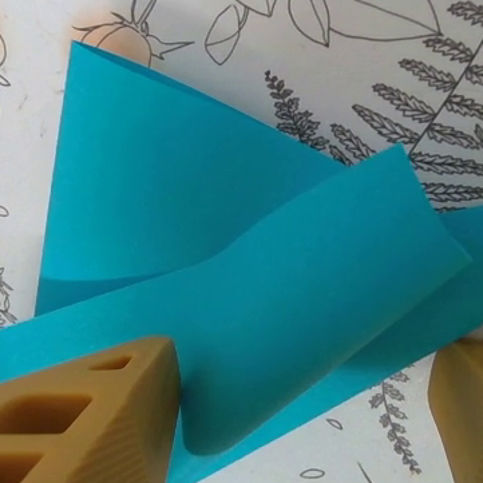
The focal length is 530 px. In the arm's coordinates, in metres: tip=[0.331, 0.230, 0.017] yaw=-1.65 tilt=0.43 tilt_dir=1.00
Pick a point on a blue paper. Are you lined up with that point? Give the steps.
Blue paper: at (210, 204)
Spot straight below the gripper: (312, 362)
Gap right in the picture ≈ -0.019 m
Gap up in the picture ≈ 0.028 m
Picture right, in the arm's axes = (cos(yaw), sin(yaw)) = (cos(-1.65), sin(-1.65)) = (-0.079, -0.997)
Picture up, in the arm's axes = (-sin(yaw), cos(yaw)) = (0.997, -0.079)
Move = gap right × picture right + gap up × picture up = -0.019 × (-0.079, -0.997) + 0.028 × (0.997, -0.079) = (0.029, 0.017) m
Goal = tip + move = (0.331, 0.230) + (0.029, 0.017) = (0.360, 0.247) m
Length of the move = √(0.029² + 0.017²) = 0.034 m
Lined up (within 0.02 m)? 0.034 ≥ 0.02, so no
